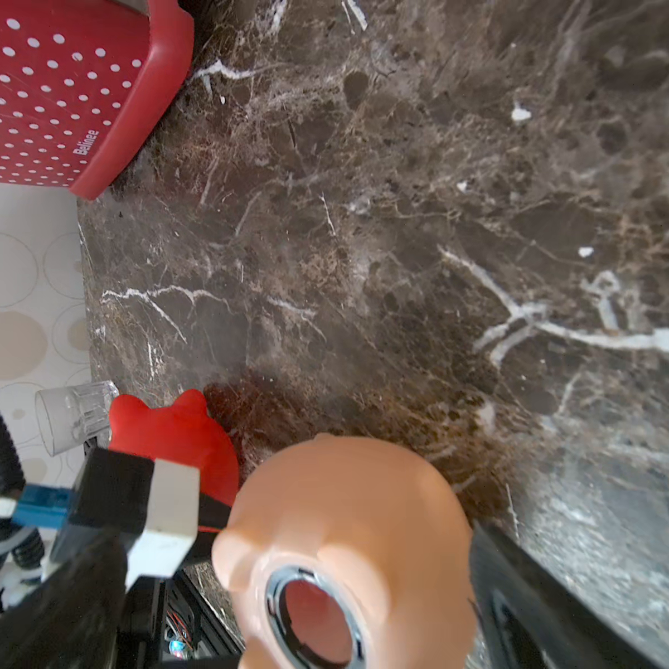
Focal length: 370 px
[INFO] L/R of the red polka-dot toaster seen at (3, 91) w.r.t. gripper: left
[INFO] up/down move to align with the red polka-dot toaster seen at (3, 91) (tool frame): up by 11.2 cm
